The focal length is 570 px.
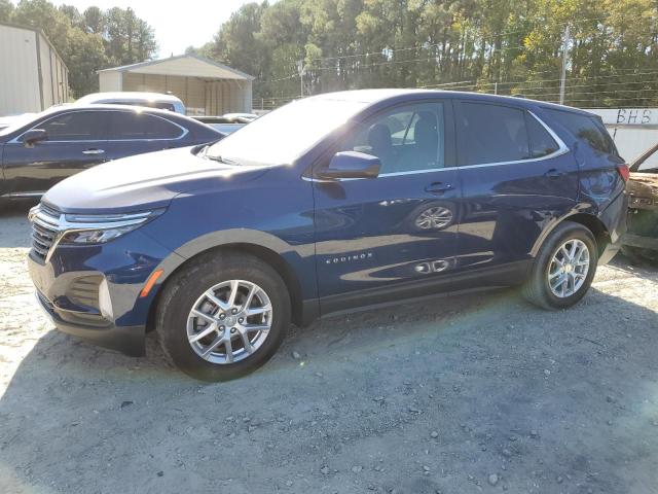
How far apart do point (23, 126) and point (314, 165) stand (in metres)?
5.46

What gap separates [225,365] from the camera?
11.0 feet

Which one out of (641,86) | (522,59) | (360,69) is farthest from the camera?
(360,69)

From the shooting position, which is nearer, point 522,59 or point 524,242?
point 524,242

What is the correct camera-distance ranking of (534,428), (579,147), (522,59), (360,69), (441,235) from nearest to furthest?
(534,428)
(441,235)
(579,147)
(522,59)
(360,69)

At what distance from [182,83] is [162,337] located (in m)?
44.0

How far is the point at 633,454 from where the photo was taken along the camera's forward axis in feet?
9.44

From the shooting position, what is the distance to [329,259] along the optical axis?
3.50 meters

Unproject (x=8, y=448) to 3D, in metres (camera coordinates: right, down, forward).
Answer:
(-1.54, 0.97, 2.73)

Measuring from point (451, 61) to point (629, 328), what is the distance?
2162 inches

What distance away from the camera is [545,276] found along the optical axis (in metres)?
4.57

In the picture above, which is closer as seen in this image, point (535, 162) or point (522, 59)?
point (535, 162)

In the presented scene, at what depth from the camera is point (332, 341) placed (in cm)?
404

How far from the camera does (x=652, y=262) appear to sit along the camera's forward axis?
6387 millimetres

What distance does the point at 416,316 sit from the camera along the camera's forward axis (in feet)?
14.9

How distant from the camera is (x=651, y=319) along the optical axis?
15.3ft

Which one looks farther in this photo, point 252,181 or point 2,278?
point 2,278

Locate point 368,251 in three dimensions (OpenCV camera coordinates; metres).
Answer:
(0.25, 0.03, 3.62)

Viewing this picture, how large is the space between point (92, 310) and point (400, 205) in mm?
1957

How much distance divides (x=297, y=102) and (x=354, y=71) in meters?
69.1

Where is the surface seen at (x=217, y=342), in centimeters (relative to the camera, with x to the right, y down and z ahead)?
(-65, 56, 331)

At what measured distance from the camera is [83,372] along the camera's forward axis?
346 centimetres

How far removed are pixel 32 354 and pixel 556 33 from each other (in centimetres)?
4417
